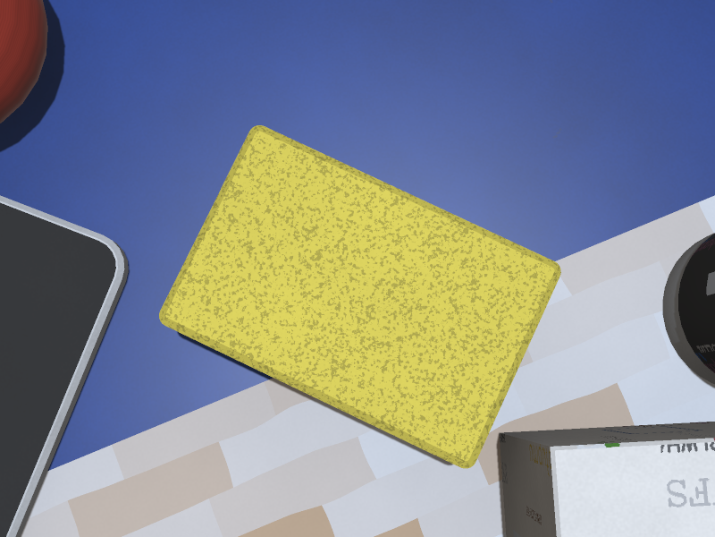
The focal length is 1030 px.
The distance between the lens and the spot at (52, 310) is 11.4 inches.
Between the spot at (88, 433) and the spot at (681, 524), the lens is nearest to the spot at (681, 524).
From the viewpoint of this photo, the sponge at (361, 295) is 10.1 inches away.
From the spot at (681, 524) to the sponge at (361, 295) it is 3.6 inches.
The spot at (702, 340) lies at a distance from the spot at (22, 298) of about 7.3 inches.
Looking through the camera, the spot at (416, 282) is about 10.1 inches away.
